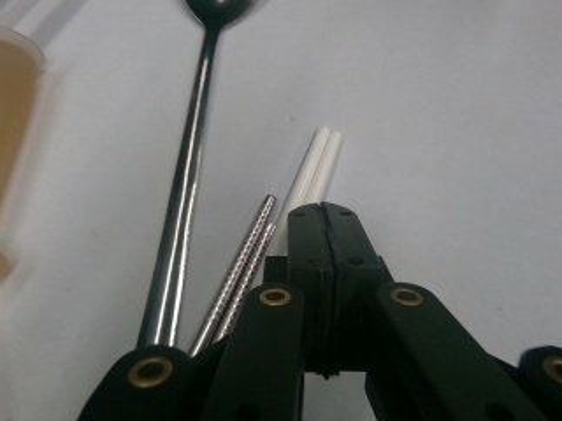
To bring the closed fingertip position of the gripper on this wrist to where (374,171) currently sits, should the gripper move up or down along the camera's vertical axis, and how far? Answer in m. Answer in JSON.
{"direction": "up", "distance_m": 0.020}

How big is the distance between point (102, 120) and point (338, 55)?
0.291 feet

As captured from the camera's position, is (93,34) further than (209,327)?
Yes

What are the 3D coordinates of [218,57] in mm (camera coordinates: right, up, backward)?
(-23, 58, -143)

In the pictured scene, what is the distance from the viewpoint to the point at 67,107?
0.135 metres

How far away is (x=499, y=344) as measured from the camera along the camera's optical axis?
104 mm

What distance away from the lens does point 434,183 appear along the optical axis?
4.82 inches

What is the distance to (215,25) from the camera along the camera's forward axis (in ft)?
0.476

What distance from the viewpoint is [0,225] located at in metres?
0.117

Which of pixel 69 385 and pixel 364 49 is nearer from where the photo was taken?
pixel 69 385

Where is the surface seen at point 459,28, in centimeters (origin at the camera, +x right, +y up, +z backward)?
(7.0, 7.1, -14.8)

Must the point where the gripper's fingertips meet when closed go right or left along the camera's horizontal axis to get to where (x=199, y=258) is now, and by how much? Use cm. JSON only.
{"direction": "left", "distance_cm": 3.5}

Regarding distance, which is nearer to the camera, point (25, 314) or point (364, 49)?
point (25, 314)

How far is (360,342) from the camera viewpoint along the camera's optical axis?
7.4 cm

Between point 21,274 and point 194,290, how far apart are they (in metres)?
0.051

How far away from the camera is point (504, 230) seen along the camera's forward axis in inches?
4.58

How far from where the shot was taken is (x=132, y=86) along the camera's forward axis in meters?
0.139

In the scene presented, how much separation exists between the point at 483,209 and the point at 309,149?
58 millimetres

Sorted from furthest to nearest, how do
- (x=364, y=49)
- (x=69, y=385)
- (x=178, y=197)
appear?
(x=364, y=49)
(x=178, y=197)
(x=69, y=385)

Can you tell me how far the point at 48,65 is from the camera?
144 mm

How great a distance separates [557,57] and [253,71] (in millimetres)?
115

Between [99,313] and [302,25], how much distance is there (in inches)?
4.95

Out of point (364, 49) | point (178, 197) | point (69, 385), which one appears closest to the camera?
point (69, 385)

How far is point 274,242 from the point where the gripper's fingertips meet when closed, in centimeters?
1.3

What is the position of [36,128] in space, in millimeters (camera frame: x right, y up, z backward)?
(-85, 28, -132)

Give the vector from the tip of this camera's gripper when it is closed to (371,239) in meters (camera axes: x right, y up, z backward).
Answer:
(0.017, -0.001, -0.002)

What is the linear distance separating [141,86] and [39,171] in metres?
0.045
